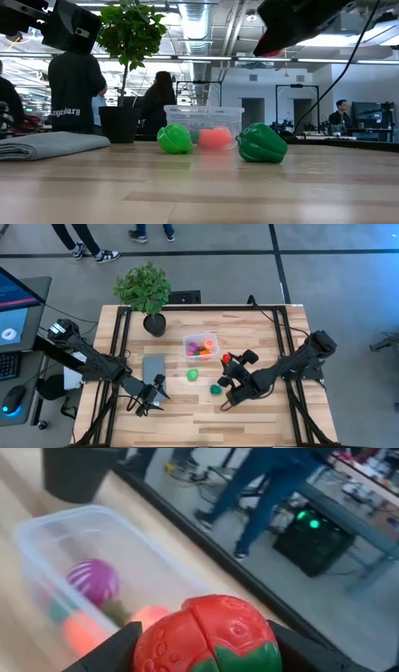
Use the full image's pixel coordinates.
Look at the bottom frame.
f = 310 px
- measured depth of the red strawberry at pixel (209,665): 7 cm
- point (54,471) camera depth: 42 cm
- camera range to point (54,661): 26 cm
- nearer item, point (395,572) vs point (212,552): point (212,552)
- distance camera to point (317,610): 243 cm
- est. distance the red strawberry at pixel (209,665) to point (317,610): 255 cm
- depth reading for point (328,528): 277 cm
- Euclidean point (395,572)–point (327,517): 193 cm
